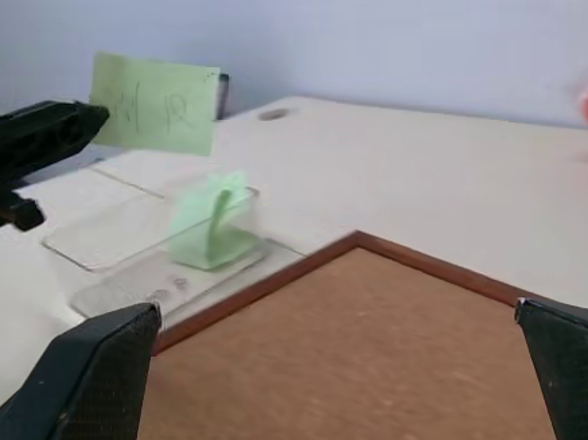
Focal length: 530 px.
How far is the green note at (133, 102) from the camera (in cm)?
30.1
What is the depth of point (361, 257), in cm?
38.7
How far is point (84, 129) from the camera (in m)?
0.286
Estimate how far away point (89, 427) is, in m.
0.067
